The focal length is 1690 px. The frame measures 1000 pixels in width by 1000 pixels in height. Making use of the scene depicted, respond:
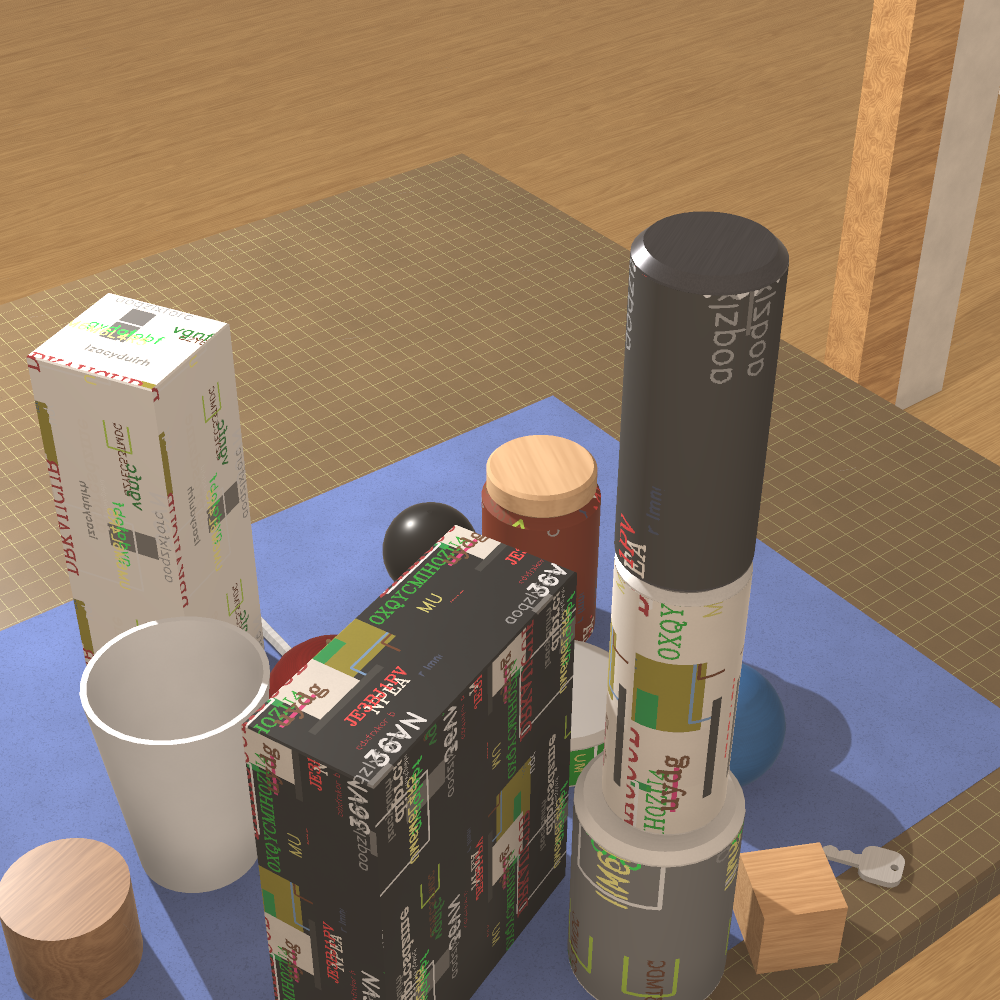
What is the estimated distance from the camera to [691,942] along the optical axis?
0.73 m

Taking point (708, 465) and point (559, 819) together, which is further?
point (559, 819)

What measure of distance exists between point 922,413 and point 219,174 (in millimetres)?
1541

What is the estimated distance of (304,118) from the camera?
369.2 centimetres

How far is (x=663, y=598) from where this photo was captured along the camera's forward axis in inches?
24.79

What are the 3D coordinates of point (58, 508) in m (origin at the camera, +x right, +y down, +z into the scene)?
(-0.226, 0.004, 0.864)

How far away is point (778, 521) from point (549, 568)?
0.38 meters

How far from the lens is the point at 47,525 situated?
1.06m

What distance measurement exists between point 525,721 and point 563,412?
46.6cm

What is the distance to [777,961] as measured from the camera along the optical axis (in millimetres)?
783

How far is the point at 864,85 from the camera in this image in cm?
196.6

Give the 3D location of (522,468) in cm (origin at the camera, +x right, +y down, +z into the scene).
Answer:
(1.2, -1.7, 90.8)

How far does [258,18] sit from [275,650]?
3.47 metres

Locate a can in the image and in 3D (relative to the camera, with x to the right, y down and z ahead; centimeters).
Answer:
(671, 701), at (6.7, 7.8, 65.8)

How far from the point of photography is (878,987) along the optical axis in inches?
73.50

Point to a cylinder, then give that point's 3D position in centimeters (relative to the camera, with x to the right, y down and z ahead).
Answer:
(71,920), at (-19.0, 18.7, 75.1)

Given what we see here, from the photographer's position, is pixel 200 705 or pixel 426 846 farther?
pixel 200 705

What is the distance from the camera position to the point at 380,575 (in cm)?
101.9

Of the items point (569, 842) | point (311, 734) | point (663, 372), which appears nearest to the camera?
point (663, 372)
